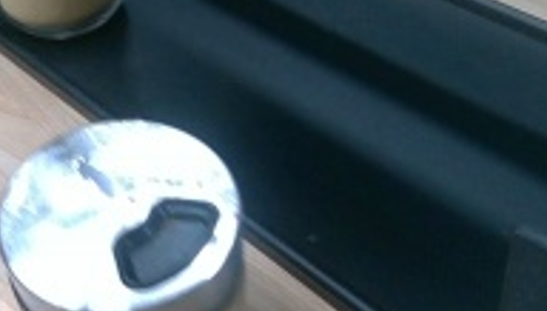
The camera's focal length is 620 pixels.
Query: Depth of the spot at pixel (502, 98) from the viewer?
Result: 30 cm
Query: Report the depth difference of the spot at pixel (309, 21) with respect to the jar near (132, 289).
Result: 21 cm
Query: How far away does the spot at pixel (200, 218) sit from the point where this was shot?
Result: 13 cm
